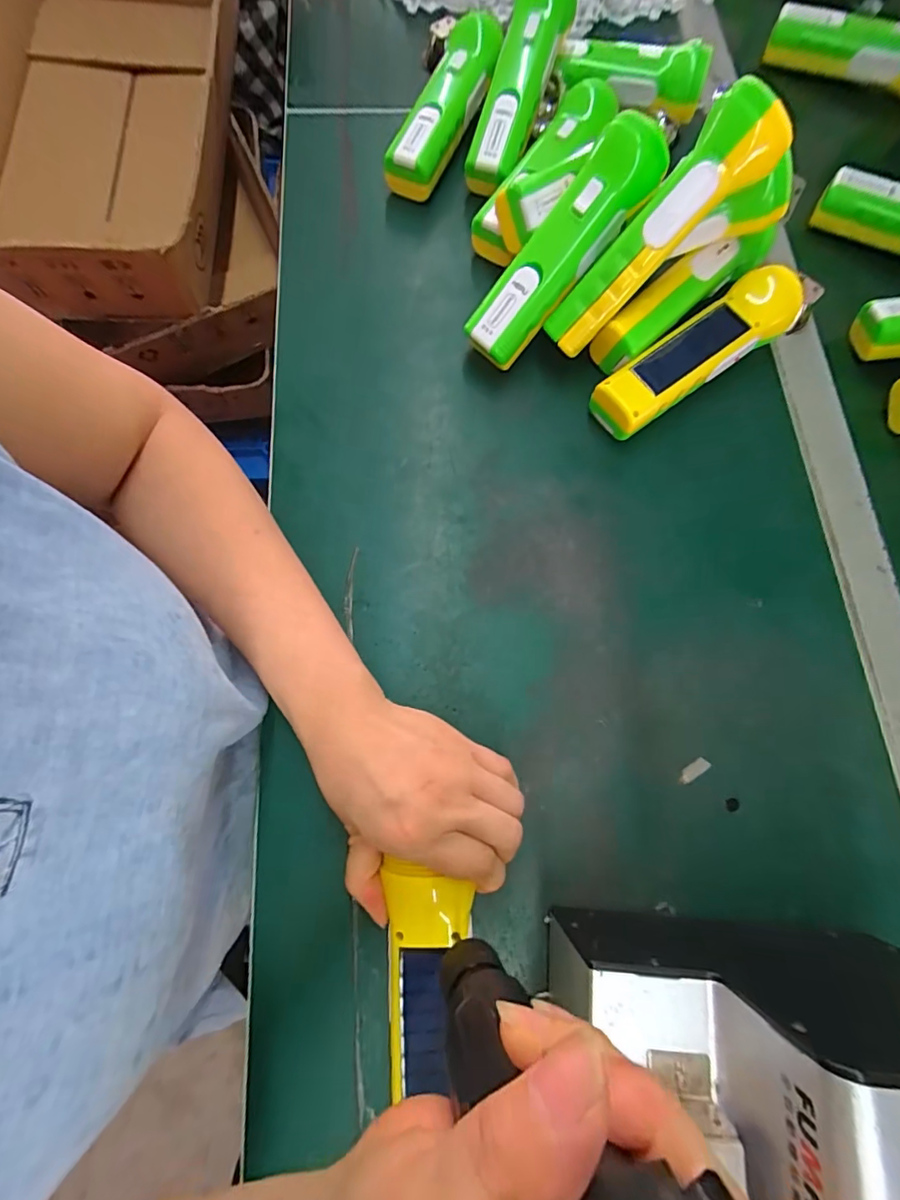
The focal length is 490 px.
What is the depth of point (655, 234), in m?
0.307
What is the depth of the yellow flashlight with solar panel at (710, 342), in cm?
36.8
